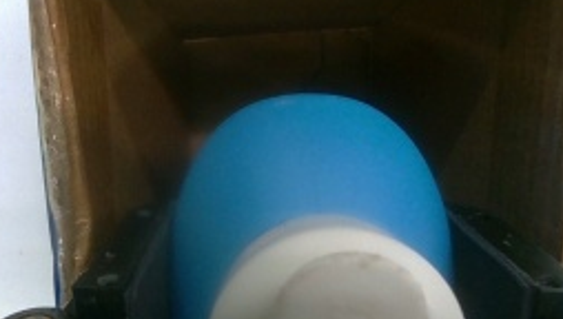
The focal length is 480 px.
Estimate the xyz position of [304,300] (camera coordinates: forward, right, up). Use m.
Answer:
(0.062, 0.003, -0.019)

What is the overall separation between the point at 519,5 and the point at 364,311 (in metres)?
0.089

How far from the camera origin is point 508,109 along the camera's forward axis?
0.377 ft

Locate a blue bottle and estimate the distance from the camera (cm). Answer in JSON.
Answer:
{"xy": [300, 189], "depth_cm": 8.0}

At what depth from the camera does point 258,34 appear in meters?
0.248

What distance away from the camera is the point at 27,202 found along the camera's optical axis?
25.7 cm

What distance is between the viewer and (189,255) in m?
0.087

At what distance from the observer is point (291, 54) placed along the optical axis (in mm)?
249

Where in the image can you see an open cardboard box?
[111, 103]

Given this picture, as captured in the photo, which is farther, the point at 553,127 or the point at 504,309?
the point at 553,127

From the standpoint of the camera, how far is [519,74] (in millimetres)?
116

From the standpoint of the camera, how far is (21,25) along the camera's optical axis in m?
0.255

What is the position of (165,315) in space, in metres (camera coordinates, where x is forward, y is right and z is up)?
(0.086, -0.022, -0.029)

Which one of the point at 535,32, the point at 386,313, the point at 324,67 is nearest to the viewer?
the point at 386,313

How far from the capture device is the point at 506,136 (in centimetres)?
9.8

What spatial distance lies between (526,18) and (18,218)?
0.837 ft

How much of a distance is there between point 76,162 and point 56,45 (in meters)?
0.019

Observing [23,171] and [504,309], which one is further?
[23,171]
